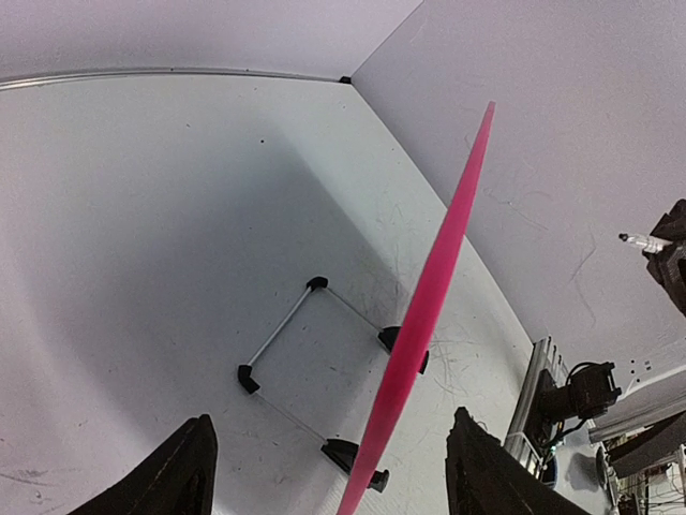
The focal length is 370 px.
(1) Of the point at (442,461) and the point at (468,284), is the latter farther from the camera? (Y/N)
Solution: Y
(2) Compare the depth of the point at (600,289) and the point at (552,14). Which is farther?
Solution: The point at (600,289)
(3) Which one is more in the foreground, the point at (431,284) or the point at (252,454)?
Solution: The point at (431,284)
